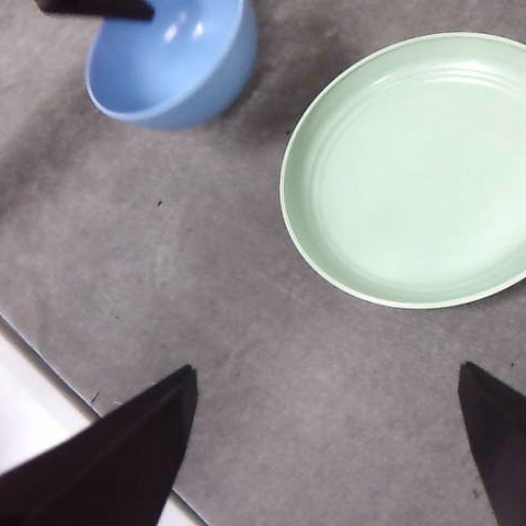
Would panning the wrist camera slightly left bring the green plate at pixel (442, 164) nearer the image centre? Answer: no
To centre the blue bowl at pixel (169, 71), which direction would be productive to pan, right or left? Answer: left
